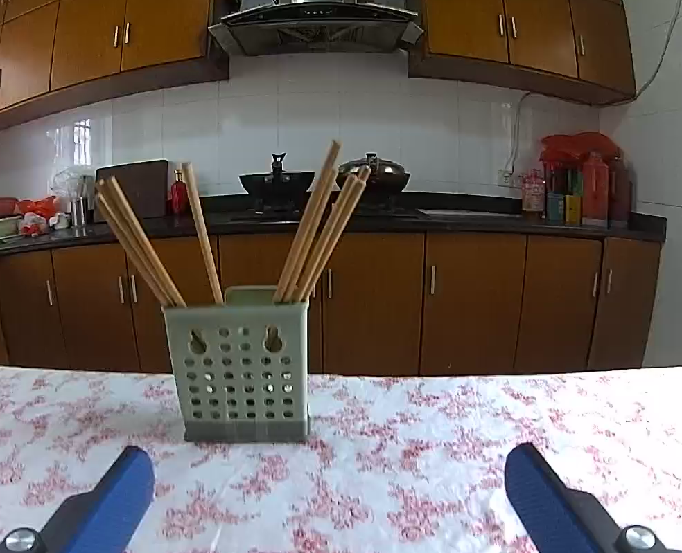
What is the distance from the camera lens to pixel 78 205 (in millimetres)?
1911

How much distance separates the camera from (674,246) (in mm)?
1474

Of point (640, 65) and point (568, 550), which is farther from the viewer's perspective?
point (640, 65)

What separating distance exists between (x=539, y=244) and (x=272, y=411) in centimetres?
146.1

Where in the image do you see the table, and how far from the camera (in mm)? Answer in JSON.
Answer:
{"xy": [575, 435], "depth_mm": 391}

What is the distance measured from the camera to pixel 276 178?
1605 mm

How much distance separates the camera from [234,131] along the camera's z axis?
6.475ft

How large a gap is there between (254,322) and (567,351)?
1680 millimetres

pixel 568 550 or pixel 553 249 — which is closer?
pixel 568 550

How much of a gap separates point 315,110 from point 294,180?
541 millimetres

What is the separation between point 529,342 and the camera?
5.339 ft

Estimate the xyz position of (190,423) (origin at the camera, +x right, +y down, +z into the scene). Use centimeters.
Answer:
(-15.0, 14.3, 38.4)

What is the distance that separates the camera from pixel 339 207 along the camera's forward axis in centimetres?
32.6

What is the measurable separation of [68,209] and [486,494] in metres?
2.316

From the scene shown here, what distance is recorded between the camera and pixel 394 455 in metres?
0.374

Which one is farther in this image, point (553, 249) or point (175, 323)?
point (553, 249)

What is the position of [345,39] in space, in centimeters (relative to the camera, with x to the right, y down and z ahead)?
(2.6, -110.3, 175.0)

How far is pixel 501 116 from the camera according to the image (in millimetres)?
2001
